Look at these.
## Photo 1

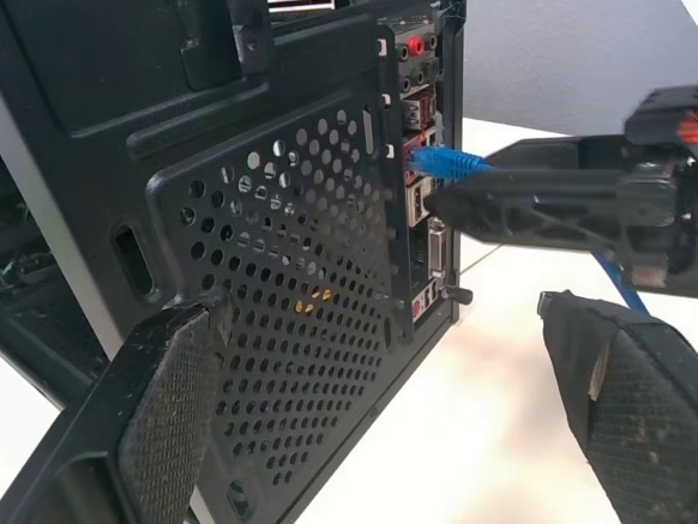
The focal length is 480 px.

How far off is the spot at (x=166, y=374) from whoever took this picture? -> Maybe 69 millimeters.
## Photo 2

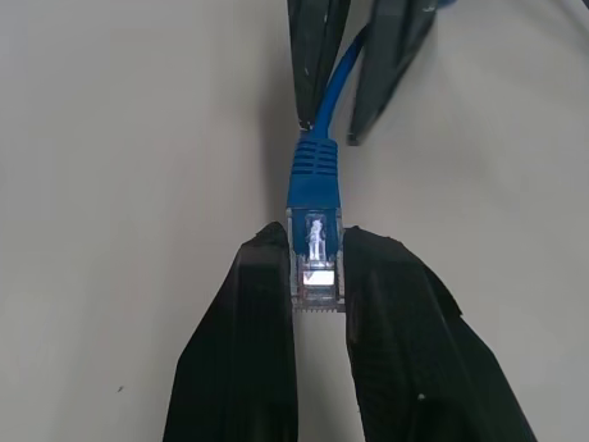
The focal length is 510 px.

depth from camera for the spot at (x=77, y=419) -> I'd estimate 142 millimeters.
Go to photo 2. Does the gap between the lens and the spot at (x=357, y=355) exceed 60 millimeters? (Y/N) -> Y.
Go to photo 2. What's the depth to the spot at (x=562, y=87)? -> Its depth is about 212 millimeters.
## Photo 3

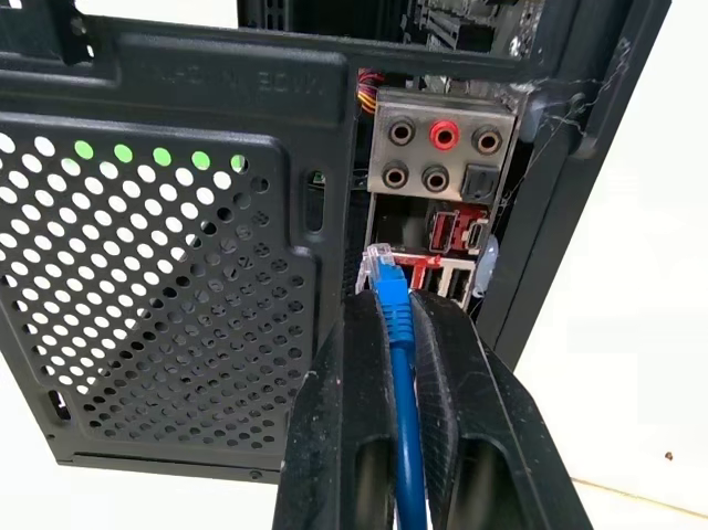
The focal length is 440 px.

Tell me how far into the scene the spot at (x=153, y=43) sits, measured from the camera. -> The depth is 102 millimeters.
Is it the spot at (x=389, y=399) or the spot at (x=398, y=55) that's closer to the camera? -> Looks like the spot at (x=389, y=399).
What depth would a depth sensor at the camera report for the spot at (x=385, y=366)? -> I'd estimate 68 millimeters.
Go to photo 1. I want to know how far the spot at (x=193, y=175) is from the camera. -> It's about 125 millimeters away.
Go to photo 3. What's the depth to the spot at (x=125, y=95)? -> Somewhere near 110 millimeters.
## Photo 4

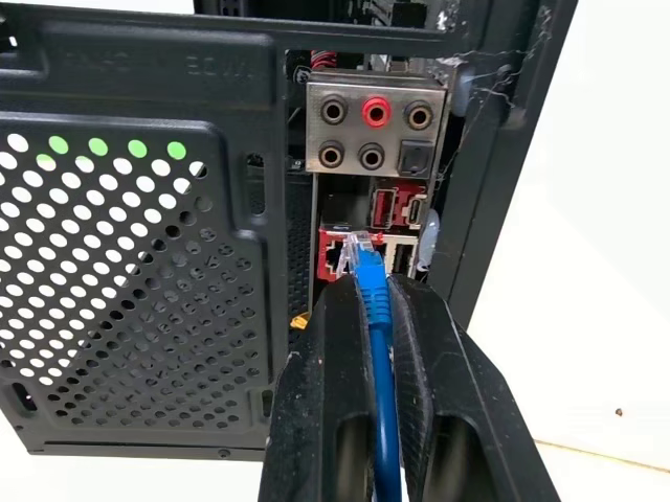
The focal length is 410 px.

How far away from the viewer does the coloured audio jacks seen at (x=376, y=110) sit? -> That's 112 millimeters.
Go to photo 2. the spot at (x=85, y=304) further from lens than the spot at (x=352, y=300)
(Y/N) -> Y.
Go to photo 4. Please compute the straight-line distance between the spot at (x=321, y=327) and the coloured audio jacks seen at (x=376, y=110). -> roughly 67 millimeters
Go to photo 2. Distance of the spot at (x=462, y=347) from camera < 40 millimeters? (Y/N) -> N.
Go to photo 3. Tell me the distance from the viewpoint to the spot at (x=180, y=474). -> Estimated at 204 millimeters.
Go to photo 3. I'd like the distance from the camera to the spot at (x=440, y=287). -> Somewhere near 144 millimeters.
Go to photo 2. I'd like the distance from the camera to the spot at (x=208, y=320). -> 72 millimeters from the camera.
